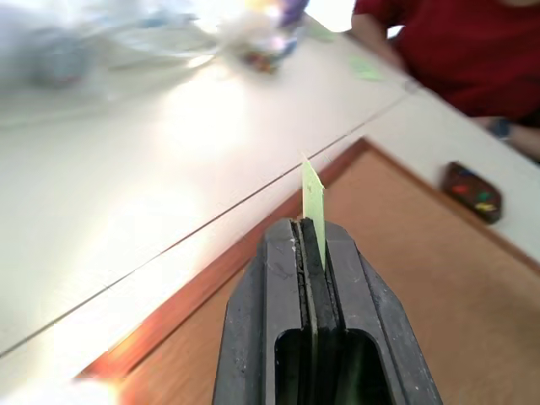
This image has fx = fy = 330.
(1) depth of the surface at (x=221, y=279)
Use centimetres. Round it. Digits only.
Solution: 24
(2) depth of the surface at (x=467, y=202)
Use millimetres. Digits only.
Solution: 421
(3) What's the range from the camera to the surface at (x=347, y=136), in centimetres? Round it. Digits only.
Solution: 46
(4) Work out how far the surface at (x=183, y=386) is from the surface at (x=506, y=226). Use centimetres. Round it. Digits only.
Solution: 46
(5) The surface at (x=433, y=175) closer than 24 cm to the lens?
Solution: no
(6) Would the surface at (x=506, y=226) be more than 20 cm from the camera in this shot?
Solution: yes
